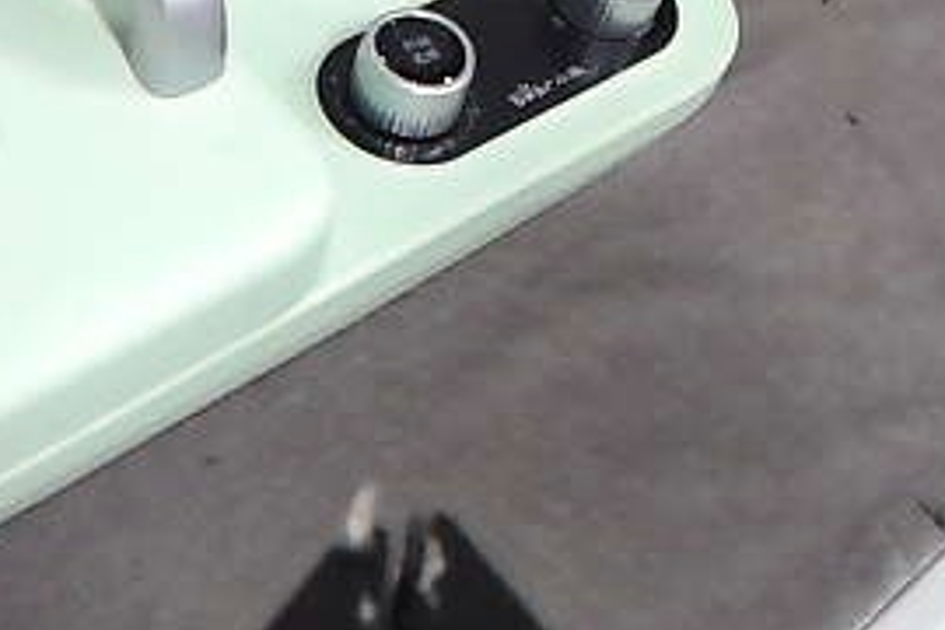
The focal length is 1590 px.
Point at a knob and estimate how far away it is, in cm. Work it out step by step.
Position in the image: (418, 57)
Edges: (413, 12), (413, 138)
Apparent span = 138 - 12 = 126 px
Real span: about 3.6 cm
Depth = focal length * real span / apparent span = 1590 * 3.6 / 126 = 45.4 cm
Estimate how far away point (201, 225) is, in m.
0.373
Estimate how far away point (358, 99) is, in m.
0.440
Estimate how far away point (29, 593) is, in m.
0.401
